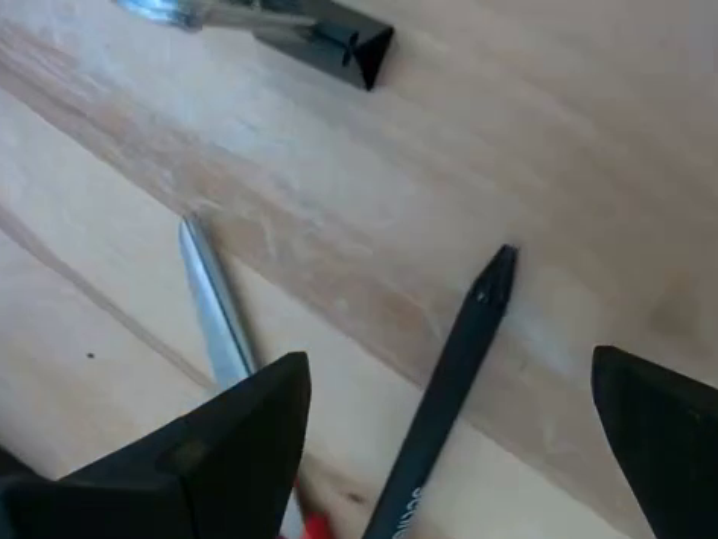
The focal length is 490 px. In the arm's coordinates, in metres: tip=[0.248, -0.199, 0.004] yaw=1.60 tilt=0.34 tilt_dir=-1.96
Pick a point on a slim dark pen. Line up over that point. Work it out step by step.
Slim dark pen: at (482, 309)
Spot straight below the gripper: (452, 356)
Error right in the image ≈ 0.006 m
Error up in the image ≈ 0.011 m
Image right, in the arm's axes = (cos(yaw), sin(yaw)) = (cos(1.60), sin(1.60)) = (-0.029, 1.000)
Image up, in the arm's axes = (-sin(yaw), cos(yaw)) = (-1.000, -0.029)
Move = error right × image right + error up × image up = 0.006 × (-0.029, 1.000) + 0.011 × (-1.000, -0.029) = (-0.011, 0.006) m
Target = tip + move = (0.248, -0.199) + (-0.011, 0.006) = (0.237, -0.193) m
Length of the move = √((-0.011)² + 0.006²) = 0.013 m
Already lined up (within 0.02 m)? 0.013 < 0.02, so yes
